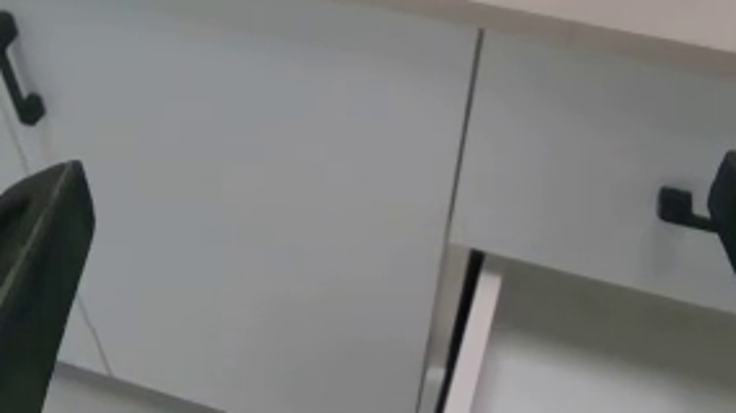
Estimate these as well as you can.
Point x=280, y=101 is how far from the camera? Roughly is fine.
Depth: 60 cm.
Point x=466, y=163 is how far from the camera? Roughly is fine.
Depth: 60 cm.
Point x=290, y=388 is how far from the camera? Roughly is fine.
Depth: 93 cm.
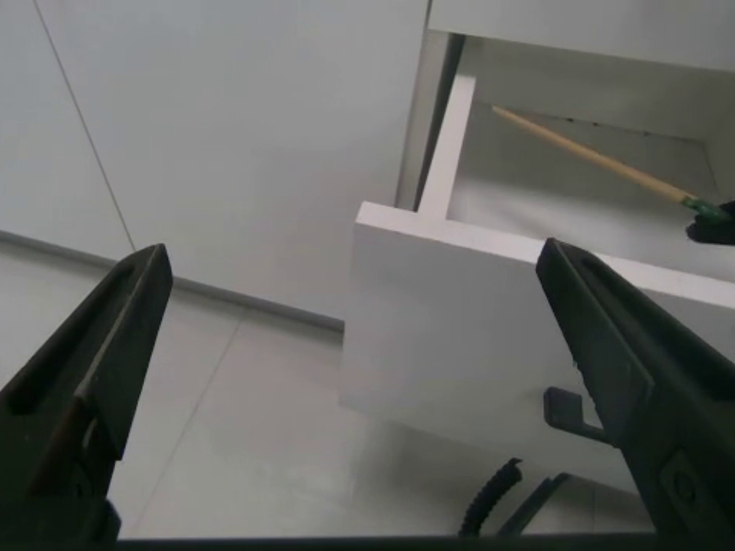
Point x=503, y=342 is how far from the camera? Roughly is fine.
Depth: 30 cm.
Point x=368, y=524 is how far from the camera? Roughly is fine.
Depth: 65 cm.
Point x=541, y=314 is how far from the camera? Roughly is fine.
Depth: 28 cm.
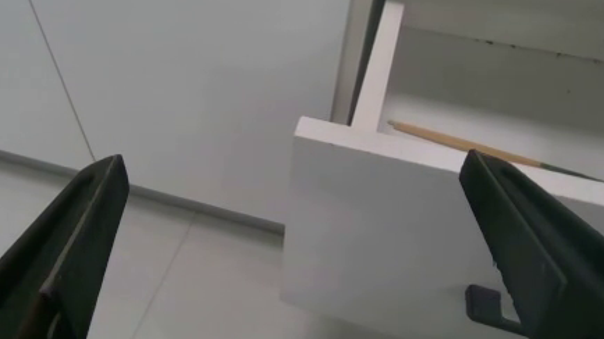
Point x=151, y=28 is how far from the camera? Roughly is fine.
Depth: 51 cm.
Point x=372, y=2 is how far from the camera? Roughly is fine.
Depth: 45 cm.
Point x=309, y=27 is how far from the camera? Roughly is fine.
Depth: 47 cm.
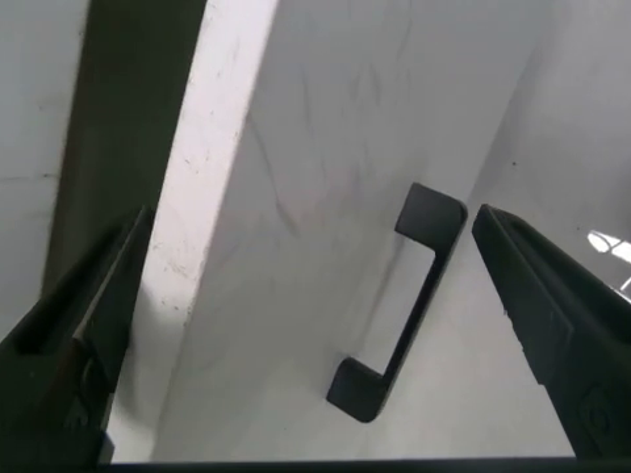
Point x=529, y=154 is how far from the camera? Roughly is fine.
Depth: 26 cm.
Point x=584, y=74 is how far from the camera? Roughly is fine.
Depth: 26 cm.
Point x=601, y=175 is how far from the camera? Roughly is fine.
Depth: 27 cm.
